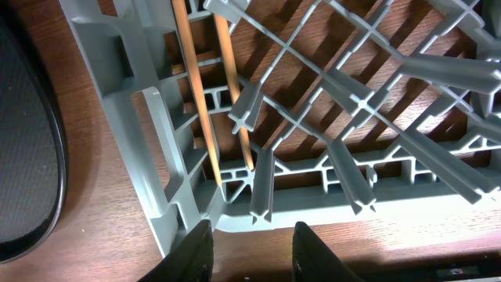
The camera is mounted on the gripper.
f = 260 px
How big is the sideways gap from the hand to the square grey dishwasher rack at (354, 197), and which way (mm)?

That's 54 mm to the right.

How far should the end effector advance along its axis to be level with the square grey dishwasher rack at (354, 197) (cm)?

Around 3.5 cm to go.

